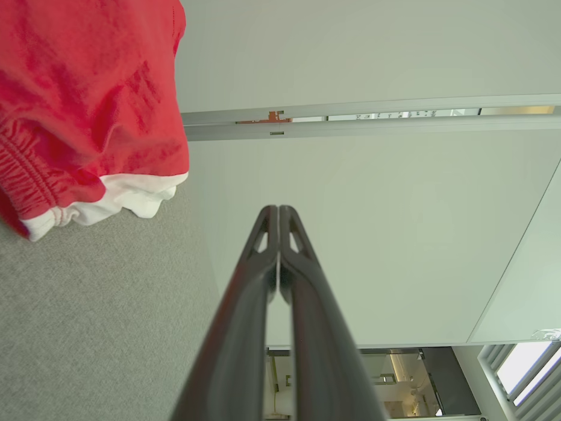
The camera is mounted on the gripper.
Q1. closer to camera: the surface at <345, 153> or the garment at <40, 101>?
A1. the garment at <40, 101>

Q2. Compared with the surface at <507, 335>, is the surface at <299, 184> closer to the camera?
A2. yes

Q3. Guess how far the surface at <337, 148> is from the lens. A rough figure will do.
A3. about 75 centimeters

Q4. Quick one: how much further out is the surface at <344, 56> than the surface at <43, 158>? A rough figure will do.
A4. about 50 centimeters

Q5. From where this photo was taken, how far away is the surface at <334, 54>? A rough figure will do.
A5. about 63 centimeters

Q6. What's the length of the vector from the garment at <40, 101> to the surface at <299, 184>? A rough figure will do.
A6. about 71 centimeters

